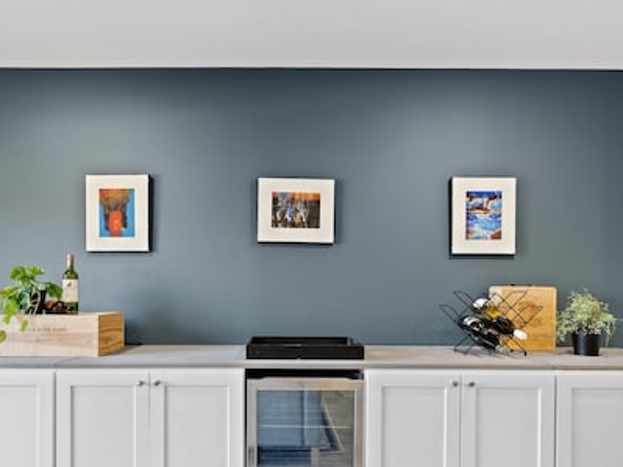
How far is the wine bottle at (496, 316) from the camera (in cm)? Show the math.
Edge pixels: (484, 297), (518, 339)
Real size: about 26.1 cm
Size in pixels = sqrt((518 - 484)^2 + (339 - 297)^2) = 54 px
Focal length: about 570 px
Depth = focal length * real size / size in pixels = 570 * 26.1 / 54 = 275.5 cm
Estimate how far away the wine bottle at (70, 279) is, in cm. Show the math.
Edge pixels: (70, 253), (70, 313)
Real size: about 29.3 cm
Size in pixels = 313 - 253 = 60 px
Depth = focal length * real size / size in pixels = 570 * 29.3 / 60 = 278.4 cm
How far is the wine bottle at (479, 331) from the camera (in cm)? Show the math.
Edge pixels: (464, 315), (495, 352)
Real size: about 23.4 cm
Size in pixels = sqrt((495 - 464)^2 + (352 - 315)^2) = 48 px
Depth = focal length * real size / size in pixels = 570 * 23.4 / 48 = 277.9 cm
